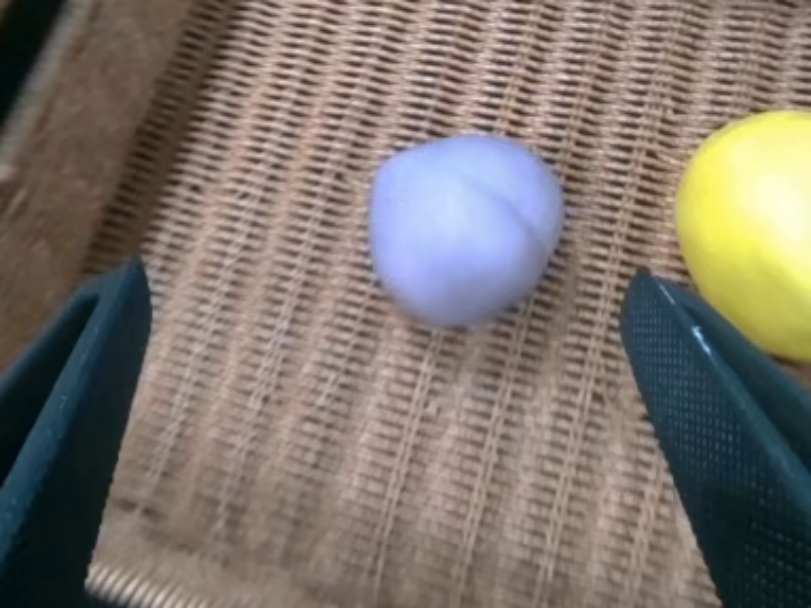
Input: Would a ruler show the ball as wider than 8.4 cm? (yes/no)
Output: no
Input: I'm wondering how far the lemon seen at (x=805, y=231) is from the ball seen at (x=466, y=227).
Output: 9.6 cm
